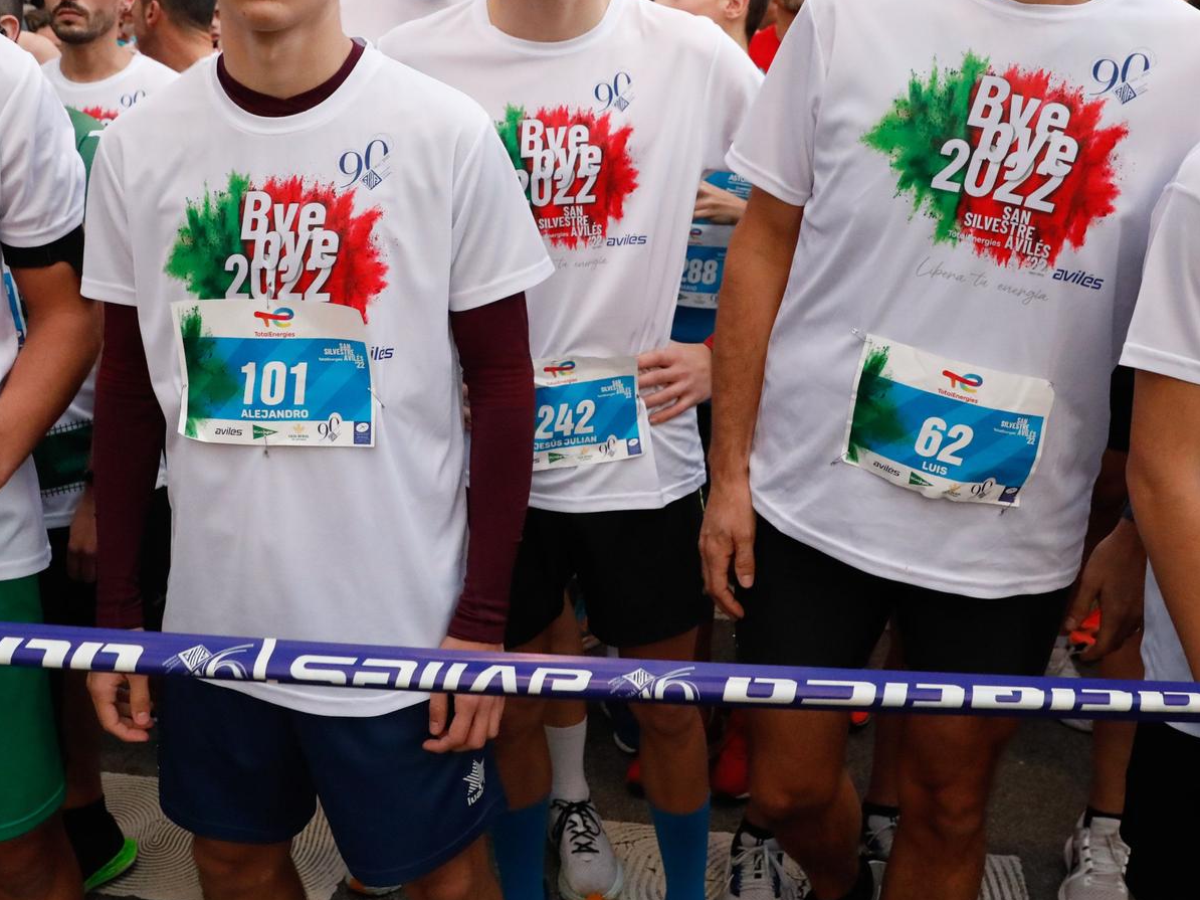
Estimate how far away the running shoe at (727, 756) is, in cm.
333.0
